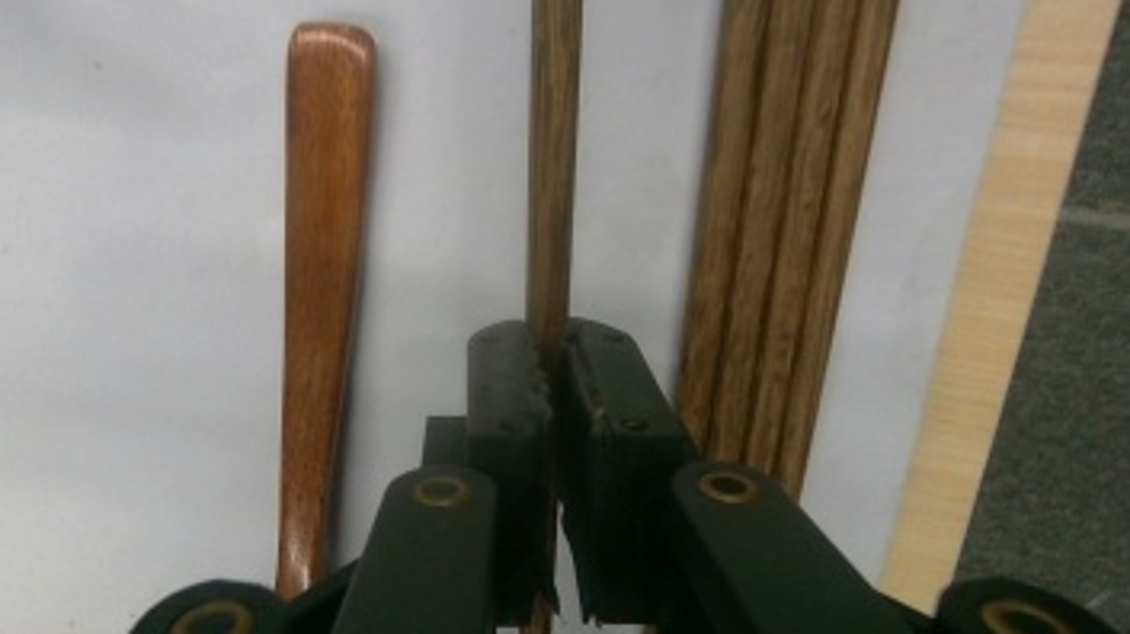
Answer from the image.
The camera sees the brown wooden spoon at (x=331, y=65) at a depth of 122 millimetres.
